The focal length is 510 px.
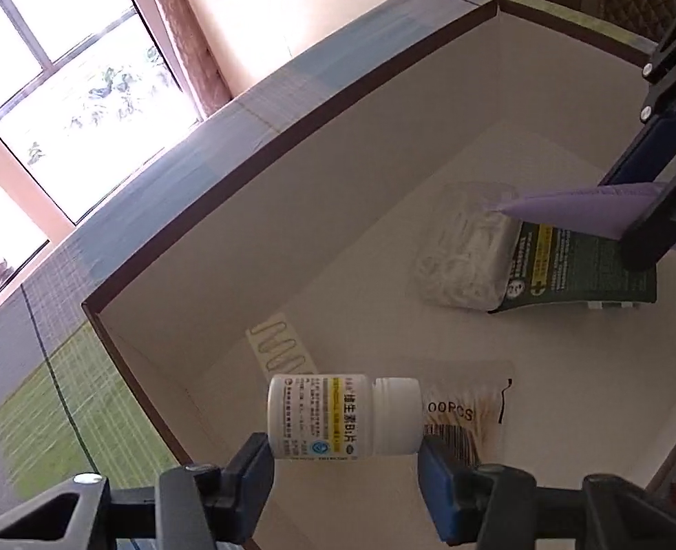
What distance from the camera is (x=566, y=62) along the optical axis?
0.315m

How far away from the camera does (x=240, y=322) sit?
332 millimetres

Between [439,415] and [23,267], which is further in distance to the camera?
[23,267]

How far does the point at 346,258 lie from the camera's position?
1.188 ft

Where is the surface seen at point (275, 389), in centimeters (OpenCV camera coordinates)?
(-1.9, 3.3, 14.7)

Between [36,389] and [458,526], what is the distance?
390 millimetres

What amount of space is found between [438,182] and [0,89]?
2887 mm

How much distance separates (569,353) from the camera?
0.283 m

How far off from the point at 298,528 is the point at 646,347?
234mm

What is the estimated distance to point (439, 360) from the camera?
0.303 metres

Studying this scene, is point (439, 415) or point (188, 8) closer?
point (439, 415)

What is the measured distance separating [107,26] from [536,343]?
303.0cm

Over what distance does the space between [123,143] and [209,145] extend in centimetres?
169.3

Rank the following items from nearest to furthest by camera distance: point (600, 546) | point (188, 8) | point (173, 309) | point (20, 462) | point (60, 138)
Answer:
1. point (600, 546)
2. point (173, 309)
3. point (20, 462)
4. point (188, 8)
5. point (60, 138)

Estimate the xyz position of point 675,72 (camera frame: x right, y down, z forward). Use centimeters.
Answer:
(14.1, -8.9, 17.1)

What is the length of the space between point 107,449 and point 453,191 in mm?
301

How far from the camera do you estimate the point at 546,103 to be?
1.181 ft

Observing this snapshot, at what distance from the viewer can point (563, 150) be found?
1.242 feet

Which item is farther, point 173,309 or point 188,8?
point 188,8

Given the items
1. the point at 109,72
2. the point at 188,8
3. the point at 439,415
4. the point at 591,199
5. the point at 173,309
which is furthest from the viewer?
the point at 109,72

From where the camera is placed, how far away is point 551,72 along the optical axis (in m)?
0.332

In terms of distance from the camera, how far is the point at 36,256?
1.546 m

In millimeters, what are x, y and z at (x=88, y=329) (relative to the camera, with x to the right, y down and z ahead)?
(-206, 42, 387)
